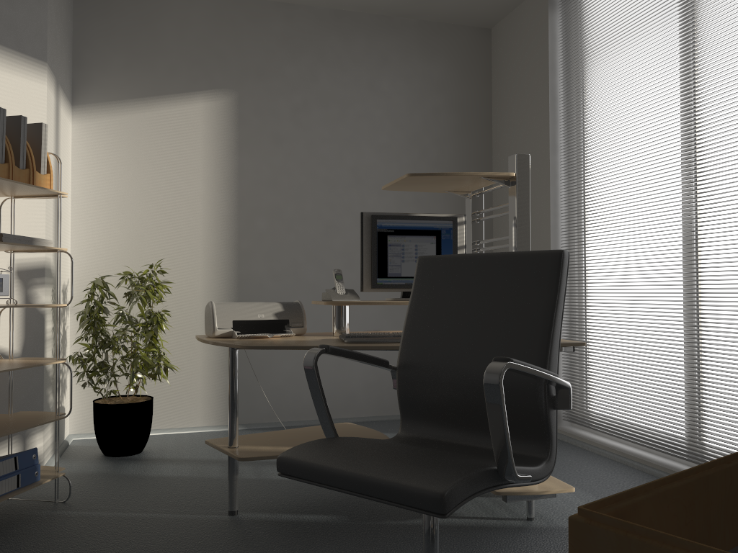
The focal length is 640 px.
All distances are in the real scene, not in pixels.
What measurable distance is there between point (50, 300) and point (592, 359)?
312 centimetres

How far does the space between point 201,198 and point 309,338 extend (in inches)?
78.7

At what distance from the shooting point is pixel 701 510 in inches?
11.5

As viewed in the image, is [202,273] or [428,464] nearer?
[428,464]

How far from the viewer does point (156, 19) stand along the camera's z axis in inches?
169

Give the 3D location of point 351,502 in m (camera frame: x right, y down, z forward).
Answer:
(-0.08, 1.00, 2.83)

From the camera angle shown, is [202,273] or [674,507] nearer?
[674,507]

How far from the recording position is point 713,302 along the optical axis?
2.98m

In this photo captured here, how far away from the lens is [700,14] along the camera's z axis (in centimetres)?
306

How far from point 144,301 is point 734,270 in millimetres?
3019

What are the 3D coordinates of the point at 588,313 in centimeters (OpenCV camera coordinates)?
(141, 24, 409)

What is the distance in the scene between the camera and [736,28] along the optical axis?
2901 millimetres

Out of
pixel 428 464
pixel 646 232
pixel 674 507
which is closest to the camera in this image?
pixel 674 507

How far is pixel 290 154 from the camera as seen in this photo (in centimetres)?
452

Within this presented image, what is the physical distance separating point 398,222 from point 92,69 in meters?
2.50

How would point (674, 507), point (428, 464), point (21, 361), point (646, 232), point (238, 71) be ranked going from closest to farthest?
1. point (674, 507)
2. point (428, 464)
3. point (21, 361)
4. point (646, 232)
5. point (238, 71)

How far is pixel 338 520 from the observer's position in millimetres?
2609

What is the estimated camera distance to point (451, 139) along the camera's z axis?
16.0 feet

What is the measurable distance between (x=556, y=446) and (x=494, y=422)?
1.31 ft

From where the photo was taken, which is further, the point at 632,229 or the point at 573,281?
the point at 573,281

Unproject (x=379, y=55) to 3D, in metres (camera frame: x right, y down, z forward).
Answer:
(0.08, -1.63, 4.73)

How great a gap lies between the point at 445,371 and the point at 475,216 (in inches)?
66.4

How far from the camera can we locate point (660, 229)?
11.4ft
